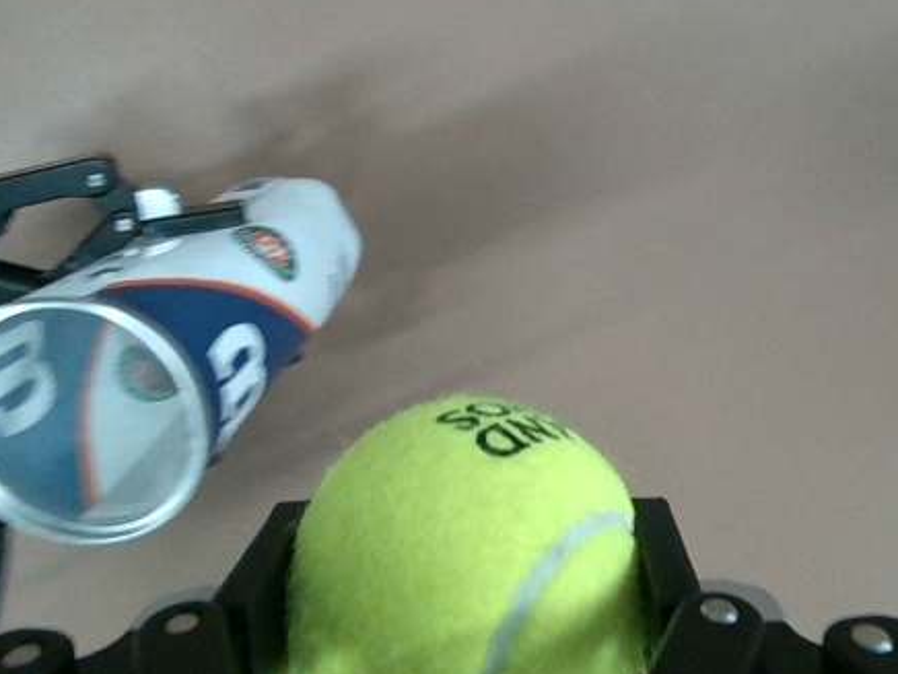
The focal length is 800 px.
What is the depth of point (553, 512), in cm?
13.4
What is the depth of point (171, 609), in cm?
11.4
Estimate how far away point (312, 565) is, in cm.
13.6
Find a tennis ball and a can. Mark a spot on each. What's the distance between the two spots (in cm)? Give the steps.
Tennis ball: at (466, 598), depth ≈ 12.3 cm
Can: at (81, 402), depth ≈ 24.4 cm
Gap in the image plane ≈ 12.8 cm
Depth gap = 24.4 - 12.3 = 12.1 cm
Straight-line distance = √(gap in the image plane² + depth gap²) = √(12.8² + 12.1²) = 17.6 cm
